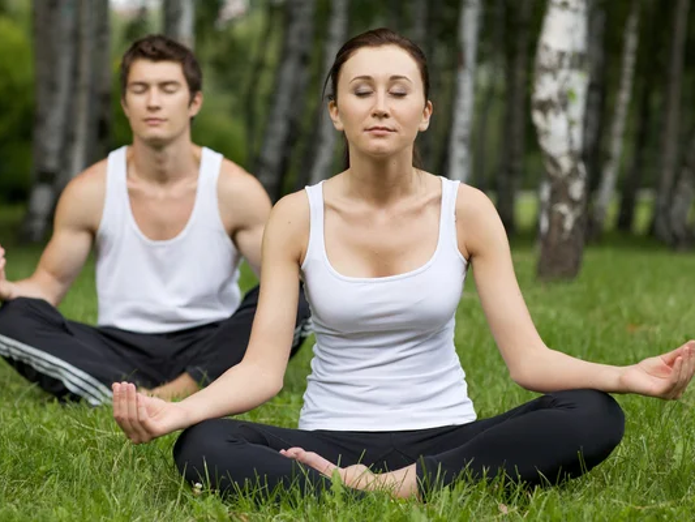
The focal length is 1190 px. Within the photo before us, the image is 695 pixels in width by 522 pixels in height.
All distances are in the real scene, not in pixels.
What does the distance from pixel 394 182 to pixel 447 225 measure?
9.2 inches

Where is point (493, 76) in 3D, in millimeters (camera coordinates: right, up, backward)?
(3607, 4558, -29359)

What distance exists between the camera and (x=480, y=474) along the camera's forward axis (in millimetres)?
3775

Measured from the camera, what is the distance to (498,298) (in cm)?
395

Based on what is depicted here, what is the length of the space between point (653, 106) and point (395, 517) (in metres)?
33.4

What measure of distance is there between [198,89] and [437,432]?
9.06 feet

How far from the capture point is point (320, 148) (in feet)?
61.5

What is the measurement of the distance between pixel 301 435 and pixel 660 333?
12.6ft

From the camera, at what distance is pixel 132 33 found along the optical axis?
972 inches

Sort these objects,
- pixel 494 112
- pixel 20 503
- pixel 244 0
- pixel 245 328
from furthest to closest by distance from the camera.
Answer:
pixel 494 112
pixel 244 0
pixel 245 328
pixel 20 503

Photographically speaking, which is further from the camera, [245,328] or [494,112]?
[494,112]

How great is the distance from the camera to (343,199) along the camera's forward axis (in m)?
4.08

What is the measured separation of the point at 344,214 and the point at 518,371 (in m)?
0.79

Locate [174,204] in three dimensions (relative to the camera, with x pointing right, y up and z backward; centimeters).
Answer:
(-89, 29, -605)

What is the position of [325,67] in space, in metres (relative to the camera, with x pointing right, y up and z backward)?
(-0.34, 2.93, -17.98)

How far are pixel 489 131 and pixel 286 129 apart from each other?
155ft

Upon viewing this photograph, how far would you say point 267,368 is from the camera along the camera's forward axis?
3846 mm

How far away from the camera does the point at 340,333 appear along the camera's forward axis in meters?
3.97

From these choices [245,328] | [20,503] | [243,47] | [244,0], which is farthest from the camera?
[243,47]

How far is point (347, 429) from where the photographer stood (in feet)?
13.1

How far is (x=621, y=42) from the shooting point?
2702 cm

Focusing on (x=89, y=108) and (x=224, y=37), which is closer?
(x=89, y=108)
